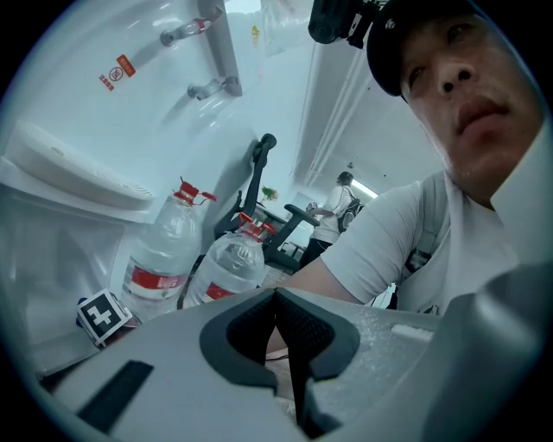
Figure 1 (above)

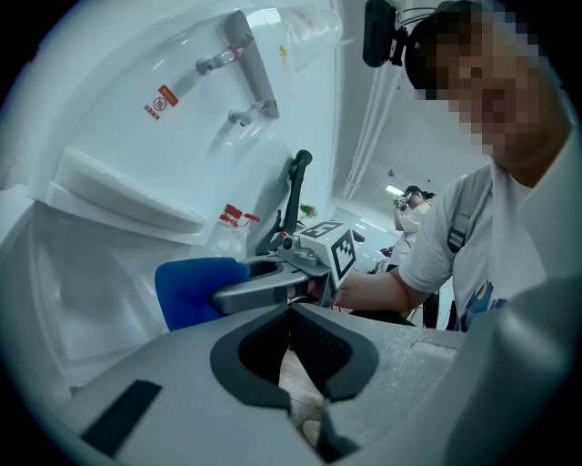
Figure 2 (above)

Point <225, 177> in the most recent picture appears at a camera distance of 25.5 centimetres.
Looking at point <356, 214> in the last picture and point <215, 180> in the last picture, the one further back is point <356, 214> in the last picture.
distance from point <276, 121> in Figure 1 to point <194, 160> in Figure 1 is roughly 94.2 centimetres
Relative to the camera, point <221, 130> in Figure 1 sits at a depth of 58.9 centimetres.
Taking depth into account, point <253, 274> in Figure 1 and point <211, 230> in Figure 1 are 66.4 centimetres apart.
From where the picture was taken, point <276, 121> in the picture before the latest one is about 108.0 centimetres away.
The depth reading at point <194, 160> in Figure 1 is 53.9 centimetres.
